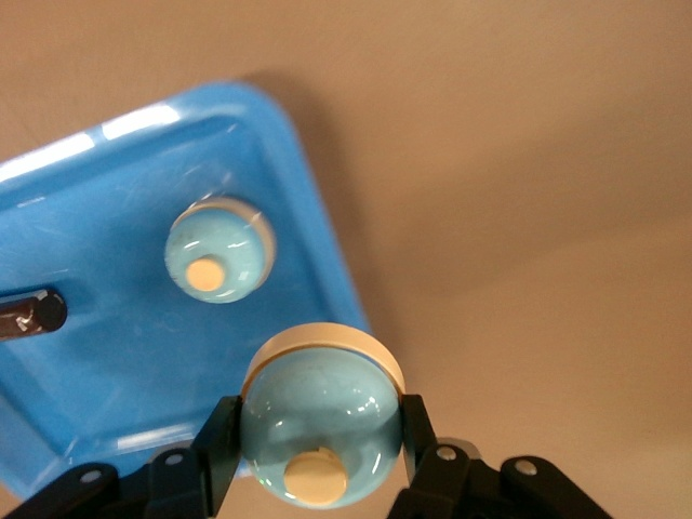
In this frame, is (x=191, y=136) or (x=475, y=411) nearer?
(x=191, y=136)

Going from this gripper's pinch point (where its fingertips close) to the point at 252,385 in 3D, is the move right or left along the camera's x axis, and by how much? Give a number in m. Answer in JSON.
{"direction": "left", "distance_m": 0.022}

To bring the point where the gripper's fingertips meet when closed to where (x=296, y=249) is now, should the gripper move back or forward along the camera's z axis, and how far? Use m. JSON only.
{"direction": "forward", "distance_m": 0.106}

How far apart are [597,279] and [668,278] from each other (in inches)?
1.78

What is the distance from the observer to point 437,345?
301mm

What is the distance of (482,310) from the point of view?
11.26 inches

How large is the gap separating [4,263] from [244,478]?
25.3cm

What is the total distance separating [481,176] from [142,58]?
0.201 m

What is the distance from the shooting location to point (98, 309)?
0.975 feet

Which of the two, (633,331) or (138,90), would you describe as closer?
(138,90)

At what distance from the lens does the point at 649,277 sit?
26.9 cm

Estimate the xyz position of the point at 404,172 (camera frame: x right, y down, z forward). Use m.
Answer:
(0.033, -0.052, 0.247)

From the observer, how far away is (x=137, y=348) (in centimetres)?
31.1

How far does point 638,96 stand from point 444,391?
22.7cm

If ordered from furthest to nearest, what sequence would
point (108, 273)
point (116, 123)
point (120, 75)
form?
point (108, 273) > point (120, 75) > point (116, 123)

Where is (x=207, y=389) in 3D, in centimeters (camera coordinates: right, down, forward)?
(-11.0, 10.0, 32.5)

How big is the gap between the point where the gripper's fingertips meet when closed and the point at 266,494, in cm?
27.3

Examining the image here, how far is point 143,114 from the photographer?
0.205m

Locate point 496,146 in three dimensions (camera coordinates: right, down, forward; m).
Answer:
(0.085, -0.066, 0.238)

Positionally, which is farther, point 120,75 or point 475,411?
point 475,411

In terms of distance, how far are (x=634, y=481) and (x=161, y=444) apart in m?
0.401

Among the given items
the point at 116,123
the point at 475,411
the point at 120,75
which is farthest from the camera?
the point at 475,411

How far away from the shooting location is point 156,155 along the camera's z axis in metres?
0.246

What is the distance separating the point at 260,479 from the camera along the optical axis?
0.445 feet

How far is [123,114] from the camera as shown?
239 millimetres

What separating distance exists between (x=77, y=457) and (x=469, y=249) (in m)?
0.372

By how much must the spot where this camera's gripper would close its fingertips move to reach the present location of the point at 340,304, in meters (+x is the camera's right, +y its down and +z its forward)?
(0.006, -0.034, 0.087)
